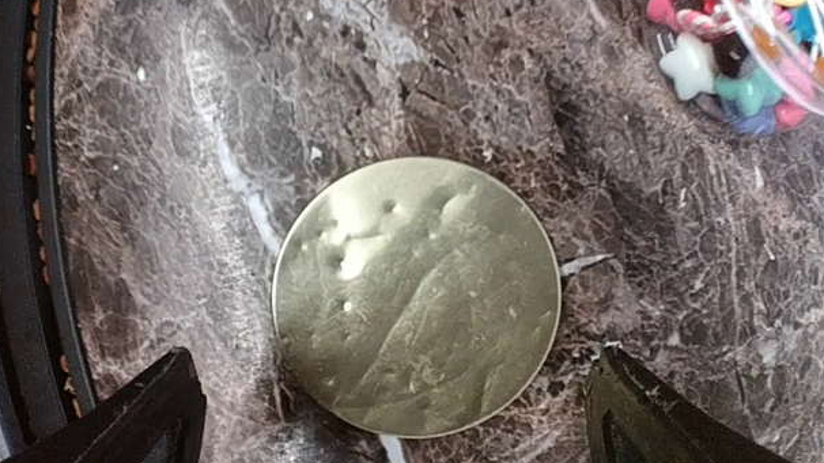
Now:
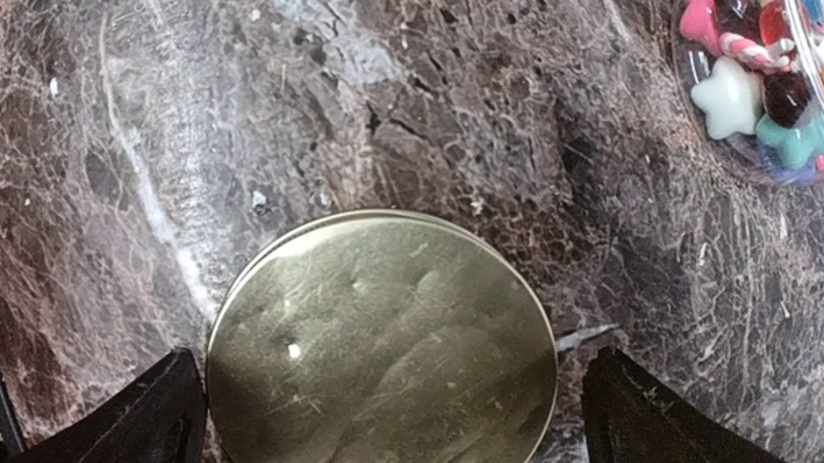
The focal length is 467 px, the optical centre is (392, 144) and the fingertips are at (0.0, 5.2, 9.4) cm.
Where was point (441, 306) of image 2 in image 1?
[461, 225]
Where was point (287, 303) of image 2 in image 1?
[340, 226]
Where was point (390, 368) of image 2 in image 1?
[423, 279]
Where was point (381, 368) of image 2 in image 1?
[416, 279]
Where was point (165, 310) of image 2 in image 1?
[236, 247]
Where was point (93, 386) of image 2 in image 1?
[166, 321]
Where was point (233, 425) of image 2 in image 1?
[292, 333]
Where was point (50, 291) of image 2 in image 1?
[133, 240]
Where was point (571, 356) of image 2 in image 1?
[573, 280]
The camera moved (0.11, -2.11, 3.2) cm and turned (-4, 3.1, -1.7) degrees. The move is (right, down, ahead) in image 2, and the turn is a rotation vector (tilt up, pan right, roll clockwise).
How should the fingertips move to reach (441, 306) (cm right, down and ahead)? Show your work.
Same point in image 1: (461, 225)
Lens distortion: small
Corrected for the turn = (461, 225) rotated by (4, -3.1, 1.7) degrees = (433, 193)
Disparity in y = 193 - 306 = -113 px
Pixels from centre = 193 - 144 = 49 px
Depth = (focal length · move down - pixels from centre · move ahead) / disparity = (467 · (-2.11) - 49 · 3.2) / (-113) = (-985.37 - 156.8) / (-113) = -1142.17 / (-113) = 10.1 cm
Right of the camera ≈ 1.1 cm
Down from the camera ≈ 3.7 cm
Offset = (right, down, depth) - fingertips = (1.1, 3.7, 10.1) - (0.0, 5.2, 9.4) = (1.1, -1.5, 0.7) cm
Would the fingertips close on that exact spot? maybe
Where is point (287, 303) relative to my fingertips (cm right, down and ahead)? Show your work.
Same point in image 1: (340, 226)
Lens distortion: small
Corrected for the turn = (340, 226) rotated by (4, -3.1, 1.7) degrees = (313, 191)
Disparity in y = 191 - 303 = -112 px
Pixels from centre = 191 - 144 = 47 px
Depth = (focal length · move down - pixels from centre · move ahead) / disparity = (467 · (-2.11) - 47 · 3.2) / (-112) = (-985.37 - 150.4) / (-112) = -1135.77 / (-112) = 10.1 cm
Right of the camera ≈ -2.4 cm
Down from the camera ≈ 3.7 cm
Offset = (right, down, depth) - fingertips = (-2.4, 3.7, 10.1) - (0.0, 5.2, 9.4) = (-2.4, -1.5, 0.7) cm
Would the fingertips close on that exact spot? maybe
